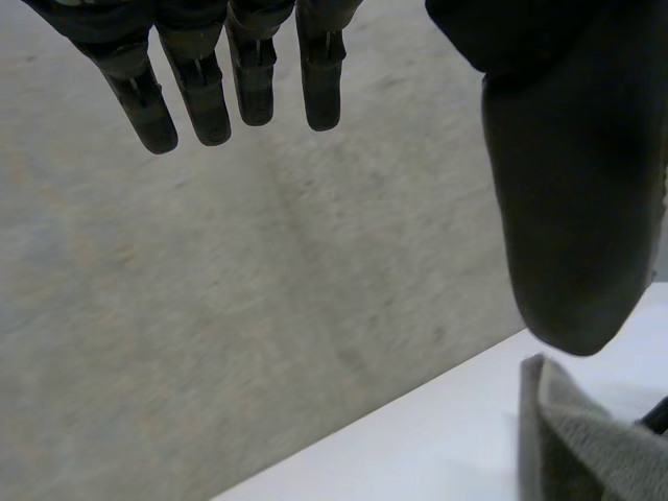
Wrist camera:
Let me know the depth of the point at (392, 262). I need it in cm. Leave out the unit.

77.6

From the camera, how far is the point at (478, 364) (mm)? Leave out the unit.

761

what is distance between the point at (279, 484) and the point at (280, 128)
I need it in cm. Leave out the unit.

58.6

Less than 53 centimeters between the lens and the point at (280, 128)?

no

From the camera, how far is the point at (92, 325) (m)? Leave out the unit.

0.617

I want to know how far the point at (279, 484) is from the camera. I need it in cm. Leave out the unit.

62.3

